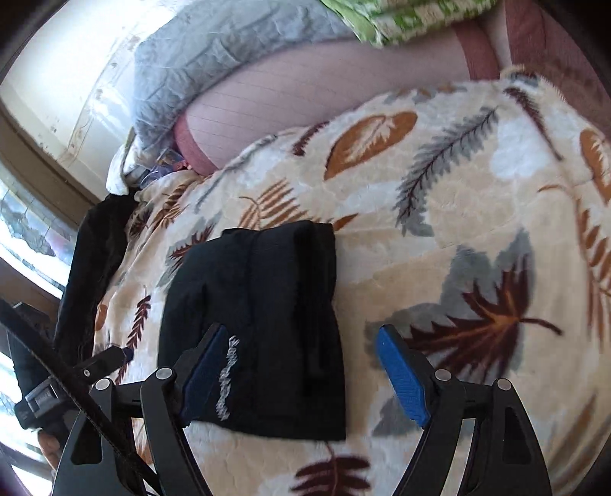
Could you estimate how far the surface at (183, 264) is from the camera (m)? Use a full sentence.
Looking through the camera, the surface at (183, 264) is about 0.210 m away.
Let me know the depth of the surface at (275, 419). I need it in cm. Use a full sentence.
Along the camera's viewing axis, the surface at (275, 419) is 12.3 cm out.
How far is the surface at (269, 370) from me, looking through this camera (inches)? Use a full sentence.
The camera is separated from the surface at (269, 370) by 5.4 in.
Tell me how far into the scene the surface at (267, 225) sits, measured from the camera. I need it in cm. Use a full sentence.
The distance between the lens and the surface at (267, 225) is 24.8 cm.
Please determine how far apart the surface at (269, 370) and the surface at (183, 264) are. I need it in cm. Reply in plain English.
Straight-line distance, the surface at (269, 370) to the surface at (183, 264): 13.6 cm.
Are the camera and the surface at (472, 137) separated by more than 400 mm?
no
